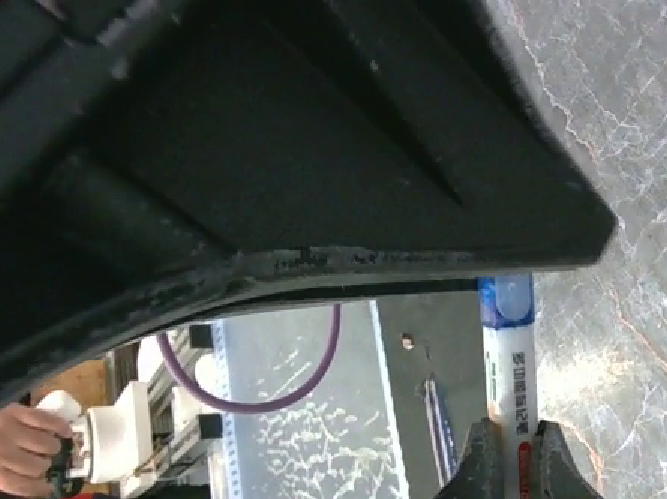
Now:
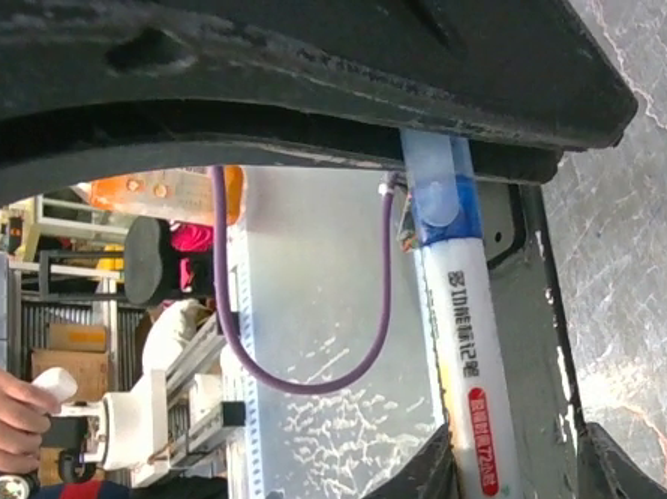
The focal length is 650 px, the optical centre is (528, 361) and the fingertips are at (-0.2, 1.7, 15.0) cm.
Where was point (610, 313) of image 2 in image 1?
[542, 330]
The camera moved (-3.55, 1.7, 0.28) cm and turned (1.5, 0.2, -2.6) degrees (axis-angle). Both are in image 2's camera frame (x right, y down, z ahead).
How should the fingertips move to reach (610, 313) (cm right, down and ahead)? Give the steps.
Same point in image 1: (542, 330)
Lens distortion: small
Without the rotation = (542, 330) rotated by (-1.5, -0.2, 2.6) degrees = (541, 348)
Disparity in x = 541 - 610 = -69 px
Pixels from centre = 541 - 528 = 13 px
Depth = (focal length · move right - pixels from centre · move ahead) / disparity = (650 · (-3.55) - 13 · 0.28) / (-69) = (-2307.5 - 3.64) / (-69) = -2311.14 / (-69) = 33.5 cm
Right of the camera = (x - centre x) · depth / focal length = (610 - 528) · 33.5 / 650 = 4.2 cm
Down from the camera = (y - centre y) · depth / focal length = (313 - 361) · 33.5 / 650 = -2.5 cm
From the fingertips = (right, down, depth) - fingertips = (4.2, -2.5, 33.5) - (-0.2, 1.7, 15.0) = (4.4, -4.2, 18.5) cm
Would closing now pinch that exact spot? no
